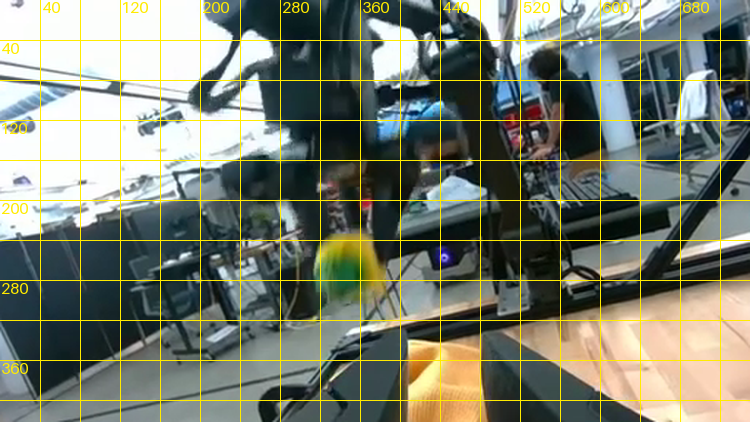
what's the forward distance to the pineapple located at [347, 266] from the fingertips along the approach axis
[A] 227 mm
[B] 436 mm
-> A
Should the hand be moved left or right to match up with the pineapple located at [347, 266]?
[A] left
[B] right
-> A
